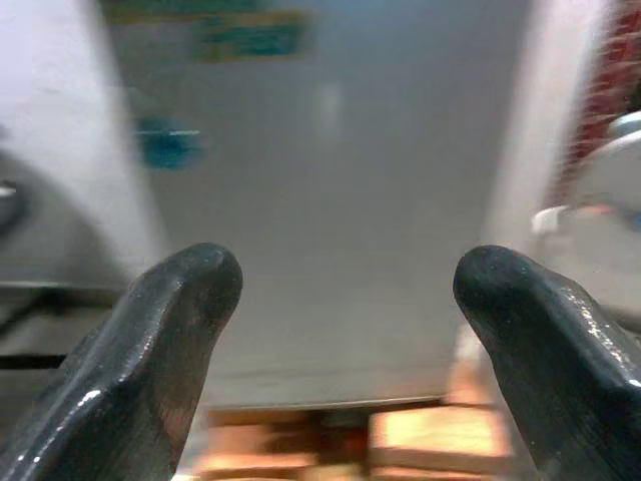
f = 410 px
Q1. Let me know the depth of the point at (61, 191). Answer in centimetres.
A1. Maybe 96.3 cm.

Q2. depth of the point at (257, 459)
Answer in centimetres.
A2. Estimated at 78.3 cm.

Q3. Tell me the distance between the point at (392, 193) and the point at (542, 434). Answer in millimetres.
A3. roughly 417 mm

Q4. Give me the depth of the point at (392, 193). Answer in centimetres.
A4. 47.9 cm.

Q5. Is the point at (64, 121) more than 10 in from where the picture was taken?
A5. Yes.

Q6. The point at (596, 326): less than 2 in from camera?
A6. No.

